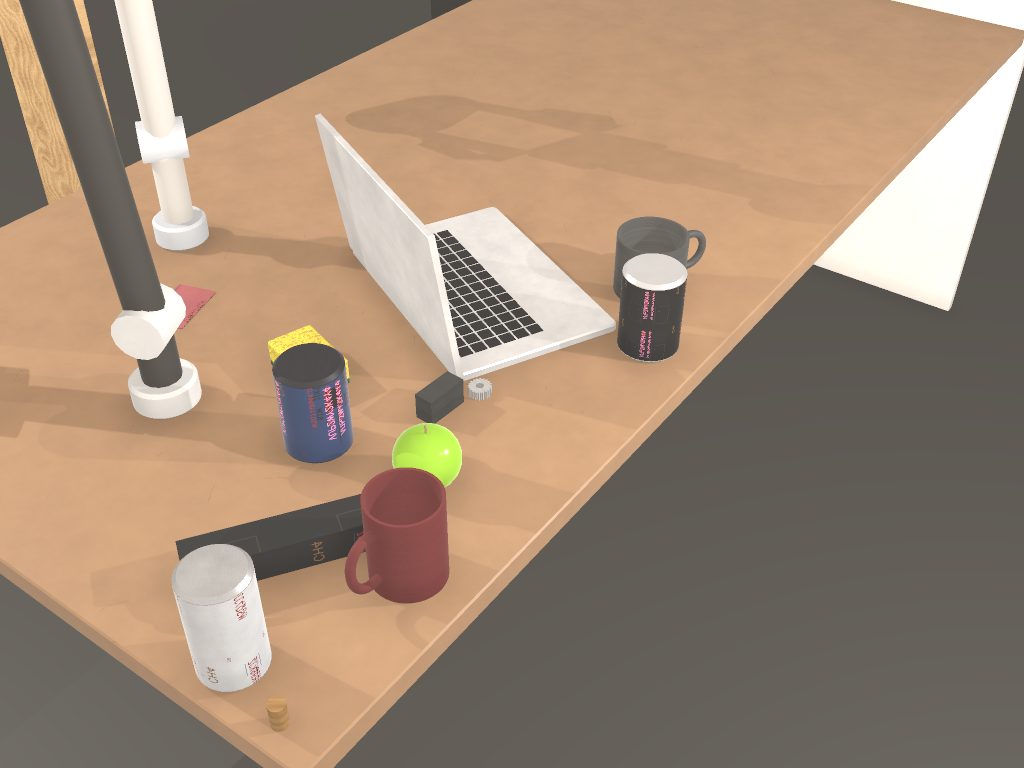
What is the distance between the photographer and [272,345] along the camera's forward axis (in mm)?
1313

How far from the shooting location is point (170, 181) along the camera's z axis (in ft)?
4.849

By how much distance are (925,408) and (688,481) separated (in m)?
0.544

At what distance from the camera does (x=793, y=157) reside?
5.729 feet

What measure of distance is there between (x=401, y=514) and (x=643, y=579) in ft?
3.025

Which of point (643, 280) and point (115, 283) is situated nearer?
point (115, 283)

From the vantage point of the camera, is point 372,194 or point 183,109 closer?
point 372,194

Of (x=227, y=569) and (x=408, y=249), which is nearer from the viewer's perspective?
(x=227, y=569)

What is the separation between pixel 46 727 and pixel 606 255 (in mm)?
1081

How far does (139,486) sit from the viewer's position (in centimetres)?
117.8

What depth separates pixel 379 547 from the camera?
1.020 m

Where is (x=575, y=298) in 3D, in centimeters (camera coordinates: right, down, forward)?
(8.0, -10.7, 142.6)

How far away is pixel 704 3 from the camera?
2246 mm

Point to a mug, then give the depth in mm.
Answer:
(402, 549), 1012 mm

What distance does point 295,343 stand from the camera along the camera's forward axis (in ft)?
4.314

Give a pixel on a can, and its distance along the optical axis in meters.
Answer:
[313,402], 1.149 meters

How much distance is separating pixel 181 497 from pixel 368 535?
26.7cm

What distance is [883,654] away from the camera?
1.805 meters

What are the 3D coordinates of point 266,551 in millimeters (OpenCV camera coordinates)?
(-228, 156, 1059)
